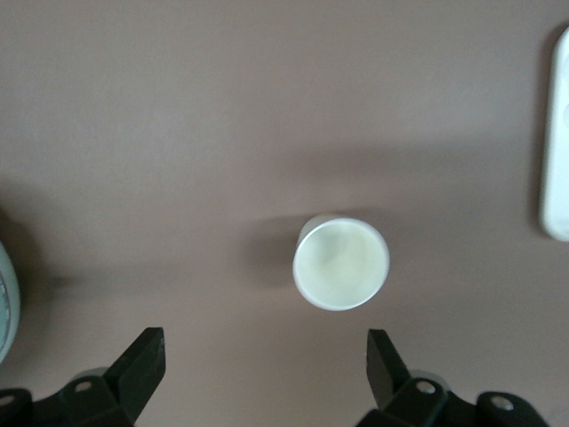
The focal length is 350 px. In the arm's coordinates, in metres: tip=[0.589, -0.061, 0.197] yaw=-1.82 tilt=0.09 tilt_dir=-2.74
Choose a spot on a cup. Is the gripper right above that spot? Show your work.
Cup: pixel (340, 264)
Where the gripper would land: (267, 246)
Offset right in the picture ≈ 0.076 m
Offset up in the picture ≈ -0.020 m
Picture right, in the arm's axes = (cos(yaw), sin(yaw)) = (cos(-1.82), sin(-1.82)) = (-0.247, -0.969)
Picture up, in the arm's axes = (-sin(yaw), cos(yaw)) = (0.969, -0.247)
Move = offset right × picture right + offset up × picture up = 0.076 × (-0.247, -0.969) + (-0.020) × (0.969, -0.247) = (-0.038, -0.069) m
Goal = tip + move = (0.589, -0.061) + (-0.038, -0.069) = (0.551, -0.130) m
Length of the move = √((-0.038)² + (-0.069)²) = 0.079 m
Lined up (within 0.02 m)? 0.079 ≥ 0.02, so no
